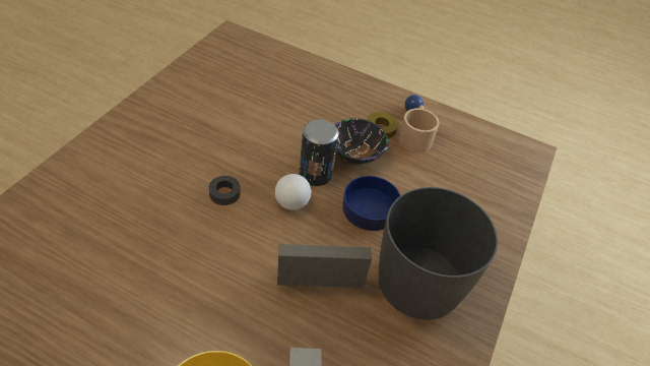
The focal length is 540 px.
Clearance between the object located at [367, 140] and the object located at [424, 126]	4.7 centimetres
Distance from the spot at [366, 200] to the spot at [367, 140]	15.4 centimetres
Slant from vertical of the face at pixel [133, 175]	90°
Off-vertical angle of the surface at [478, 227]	2°
